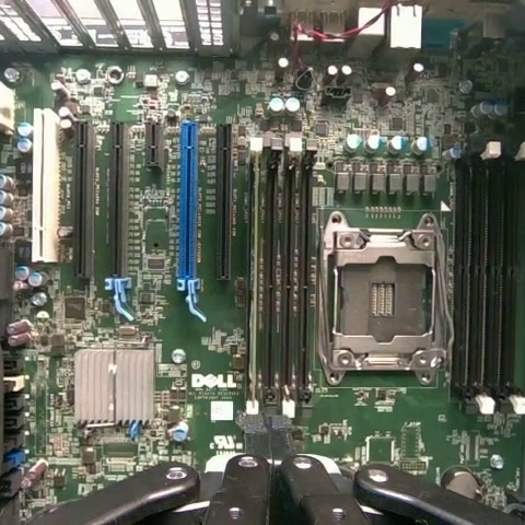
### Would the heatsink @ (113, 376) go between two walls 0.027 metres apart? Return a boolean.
False

